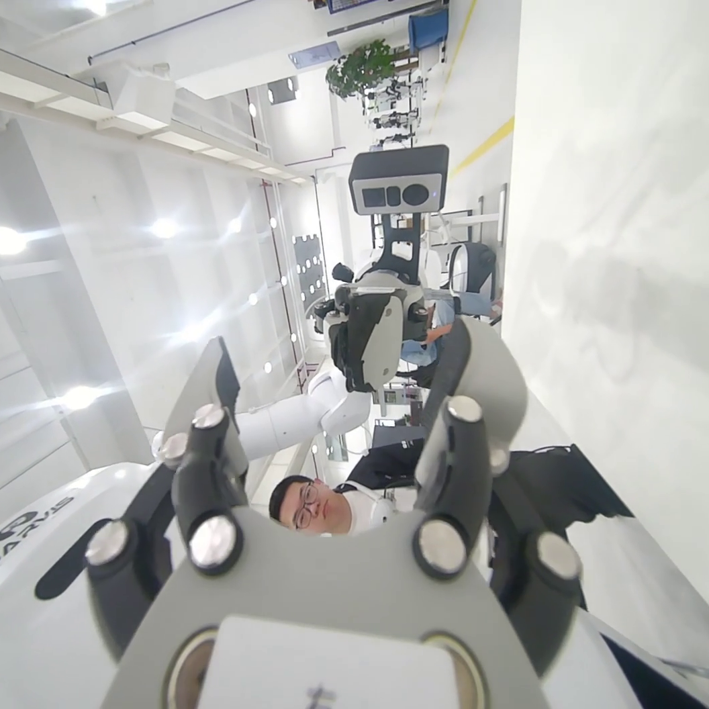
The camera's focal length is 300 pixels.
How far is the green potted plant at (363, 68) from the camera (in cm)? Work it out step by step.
Actual size ≈ 97.7 cm
Opposite edges: (329, 87), (392, 53)
Size in the image = sqrt((392 - 329)^2 + (87 - 53)^2) = 72 px
Depth = focal length * actual size / size in the image = 300 * 97.7 / 72 = 407.1 cm
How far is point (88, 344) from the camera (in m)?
4.22
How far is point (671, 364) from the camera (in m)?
0.20
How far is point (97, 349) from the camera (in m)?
4.27
